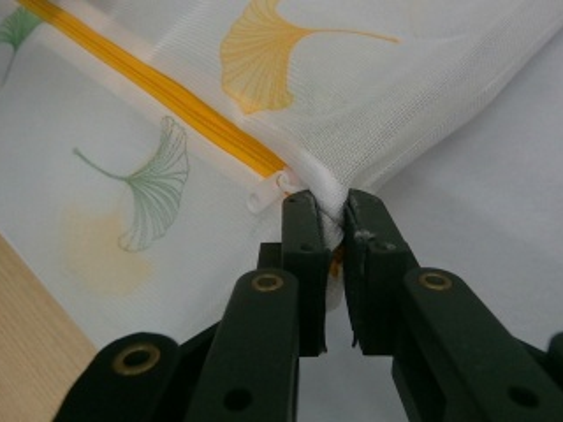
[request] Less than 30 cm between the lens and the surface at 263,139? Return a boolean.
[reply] true
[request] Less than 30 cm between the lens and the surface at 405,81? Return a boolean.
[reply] true
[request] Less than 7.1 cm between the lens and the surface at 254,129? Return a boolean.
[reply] false
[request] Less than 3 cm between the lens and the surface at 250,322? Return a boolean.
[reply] false
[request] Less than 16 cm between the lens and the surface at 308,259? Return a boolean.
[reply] true
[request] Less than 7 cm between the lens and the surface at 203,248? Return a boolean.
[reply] false
